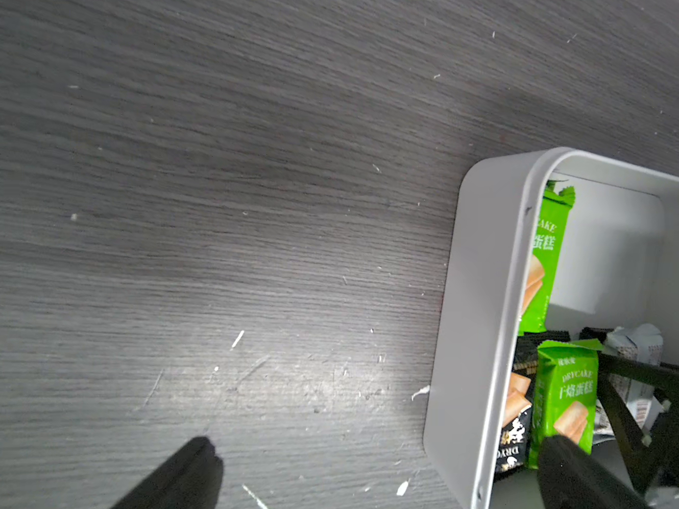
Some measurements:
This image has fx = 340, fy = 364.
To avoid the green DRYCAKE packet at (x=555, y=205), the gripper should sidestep left.
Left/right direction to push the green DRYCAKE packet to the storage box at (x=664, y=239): right.
